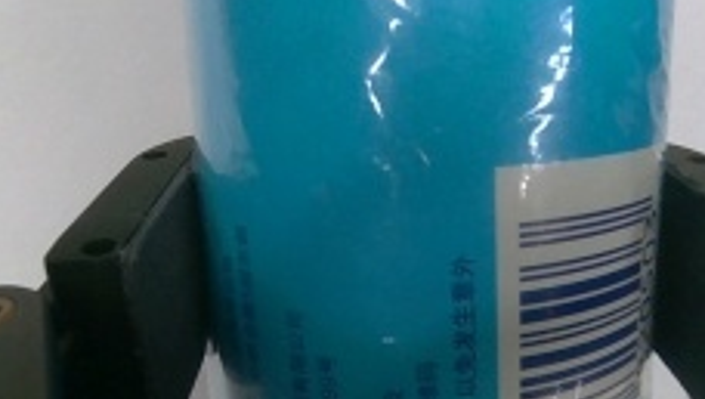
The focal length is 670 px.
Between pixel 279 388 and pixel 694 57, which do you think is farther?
pixel 694 57

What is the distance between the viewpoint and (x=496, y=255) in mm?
75

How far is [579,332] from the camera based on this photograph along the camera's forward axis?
7.9cm

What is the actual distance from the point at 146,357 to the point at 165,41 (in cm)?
12.2

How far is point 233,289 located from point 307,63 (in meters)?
0.031

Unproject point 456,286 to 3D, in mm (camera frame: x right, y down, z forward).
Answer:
(12, 10, 75)

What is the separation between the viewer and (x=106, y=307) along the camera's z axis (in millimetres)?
77

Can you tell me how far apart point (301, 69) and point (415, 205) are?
0.77 inches

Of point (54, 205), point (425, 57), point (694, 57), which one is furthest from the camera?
point (694, 57)

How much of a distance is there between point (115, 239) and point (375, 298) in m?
0.031

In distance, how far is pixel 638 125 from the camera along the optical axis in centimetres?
8.0

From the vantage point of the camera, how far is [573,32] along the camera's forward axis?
0.073 metres

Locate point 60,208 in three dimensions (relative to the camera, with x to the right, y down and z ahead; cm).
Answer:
(-7.4, 0.3, 17.3)

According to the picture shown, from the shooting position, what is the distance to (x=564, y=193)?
76mm

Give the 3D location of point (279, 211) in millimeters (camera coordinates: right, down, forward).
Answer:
(-8, 2, 79)

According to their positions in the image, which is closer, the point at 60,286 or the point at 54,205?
the point at 60,286

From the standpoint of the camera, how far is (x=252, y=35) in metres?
0.078

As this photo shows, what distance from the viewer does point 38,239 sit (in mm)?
172

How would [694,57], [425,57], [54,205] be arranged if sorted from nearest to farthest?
1. [425,57]
2. [54,205]
3. [694,57]

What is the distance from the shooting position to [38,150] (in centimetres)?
17.3

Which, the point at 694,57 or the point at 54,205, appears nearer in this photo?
the point at 54,205
